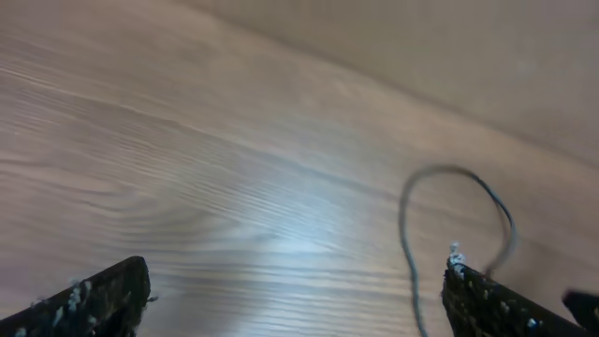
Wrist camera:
Check if the surface at [579, 262] is closer to camera than the surface at [151, 79]. (yes/no) No
Give me the range from the camera to the surface at [283, 85]. Roughly 41.1 cm
What's the distance from my viewpoint to the surface at [390, 235]? Roughly 38.9 cm
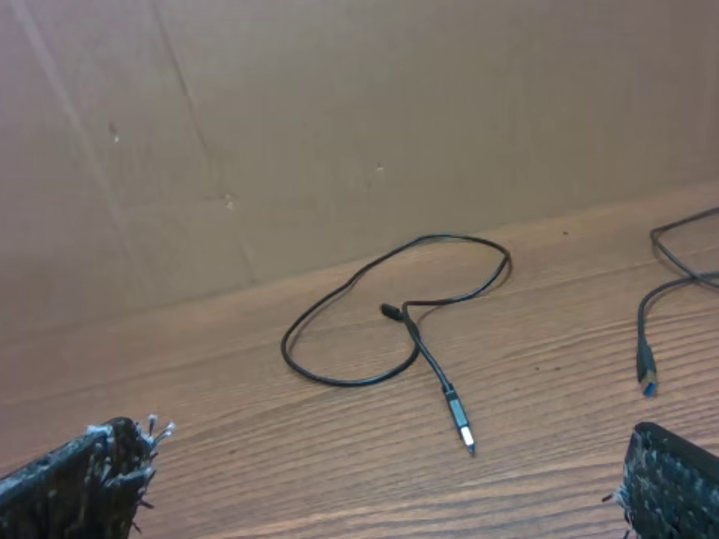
Check if the surface at [622, 454] is closer to camera than the surface at [665, 199]. (yes/no) Yes
Give me the range from the camera to the surface at [327, 505]. Roughly 31.0 cm
What's the distance from my viewpoint to the surface at [529, 261]? Roughly 51.8 cm
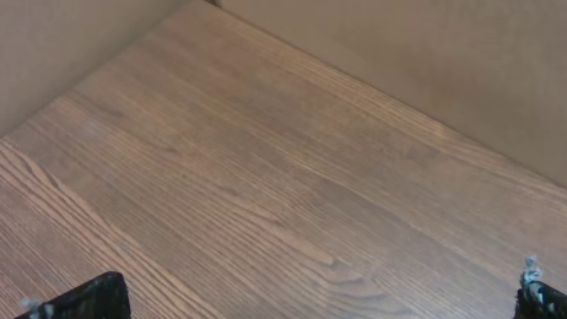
Check if the surface at [104, 59] is closer to camera than the surface at [495, 10]. (yes/no) No
Give me the range from the camera to the surface at [84, 84]. Roughly 63.9 cm
What's the distance from my viewpoint to the surface at [317, 193]? Roughly 51.3 cm
